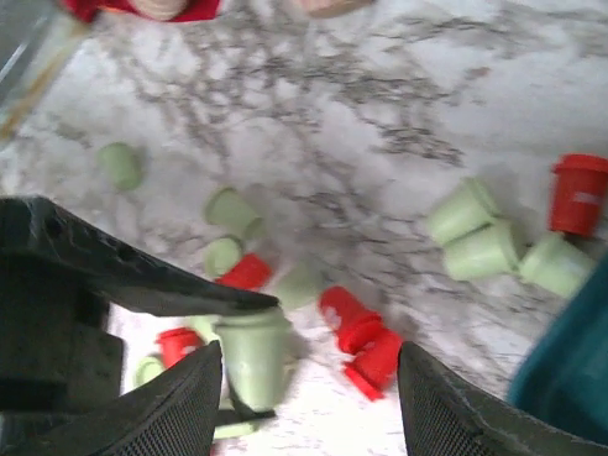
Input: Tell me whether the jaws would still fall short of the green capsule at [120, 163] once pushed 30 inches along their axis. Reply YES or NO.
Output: NO
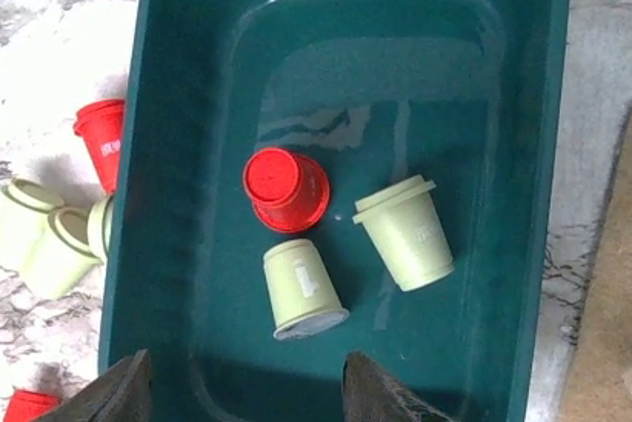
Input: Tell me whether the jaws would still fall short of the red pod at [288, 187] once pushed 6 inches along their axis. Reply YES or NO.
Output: NO
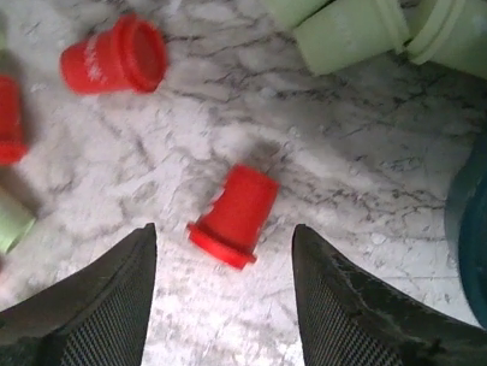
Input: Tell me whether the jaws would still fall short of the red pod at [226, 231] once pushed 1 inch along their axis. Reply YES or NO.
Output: YES
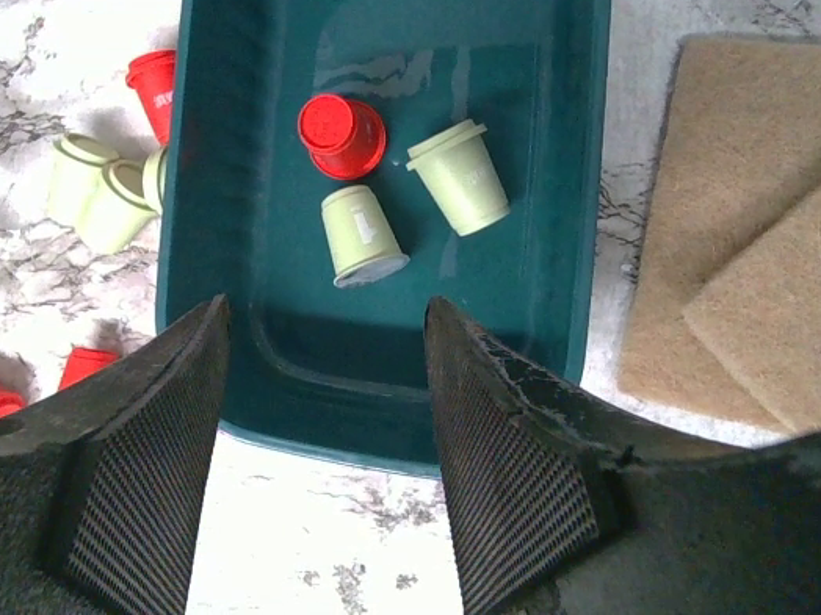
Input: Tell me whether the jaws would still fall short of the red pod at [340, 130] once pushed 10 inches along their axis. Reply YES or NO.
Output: NO
